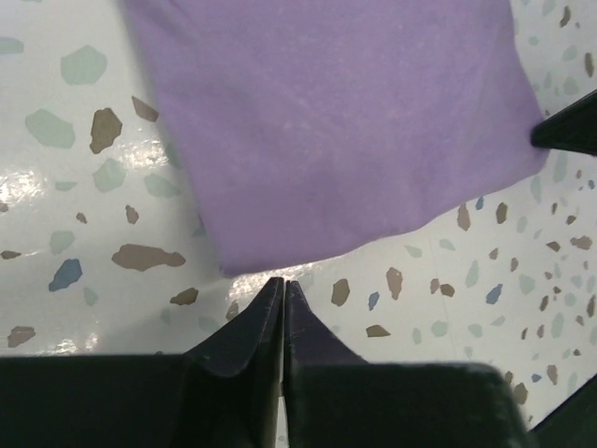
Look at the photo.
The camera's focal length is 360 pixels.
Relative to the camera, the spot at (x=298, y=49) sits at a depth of 19.5 centimetres.
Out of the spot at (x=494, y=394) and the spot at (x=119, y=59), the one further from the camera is the spot at (x=119, y=59).
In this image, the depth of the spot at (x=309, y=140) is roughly 18.9 centimetres.
